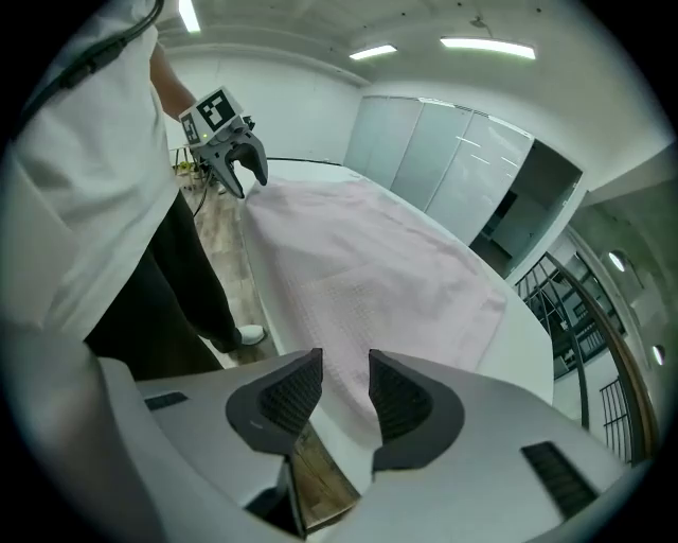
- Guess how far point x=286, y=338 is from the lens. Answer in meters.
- approx. 0.152 m
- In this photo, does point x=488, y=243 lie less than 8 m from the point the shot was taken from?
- yes
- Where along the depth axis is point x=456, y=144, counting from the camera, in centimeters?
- approx. 199.3 cm
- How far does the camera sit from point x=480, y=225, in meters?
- approx. 2.147 m
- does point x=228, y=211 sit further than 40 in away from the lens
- yes
